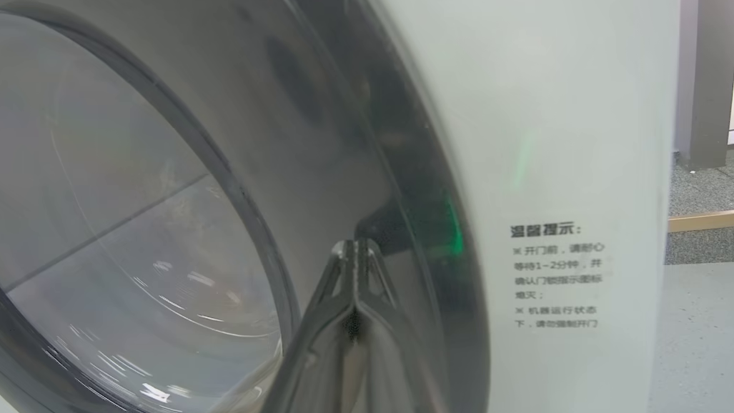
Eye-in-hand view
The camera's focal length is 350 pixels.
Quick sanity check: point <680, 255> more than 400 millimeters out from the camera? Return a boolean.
True
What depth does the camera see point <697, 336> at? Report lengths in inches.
24.0 inches.
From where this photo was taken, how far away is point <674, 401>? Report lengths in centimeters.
52.5 centimeters.
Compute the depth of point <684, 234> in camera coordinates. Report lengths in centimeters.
80.4 centimeters.
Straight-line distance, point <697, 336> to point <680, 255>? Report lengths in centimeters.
25.8 centimeters.
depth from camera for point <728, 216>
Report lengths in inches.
30.2 inches.
